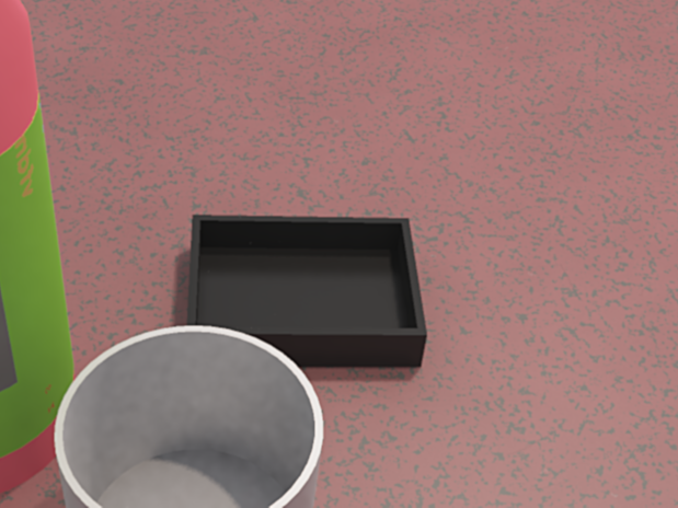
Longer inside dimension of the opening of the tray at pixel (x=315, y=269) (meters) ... 0.07
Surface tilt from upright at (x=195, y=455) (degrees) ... 90
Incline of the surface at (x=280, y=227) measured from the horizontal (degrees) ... 89
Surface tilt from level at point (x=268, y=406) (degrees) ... 89
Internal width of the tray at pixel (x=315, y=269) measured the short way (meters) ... 0.05
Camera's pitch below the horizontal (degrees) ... 43
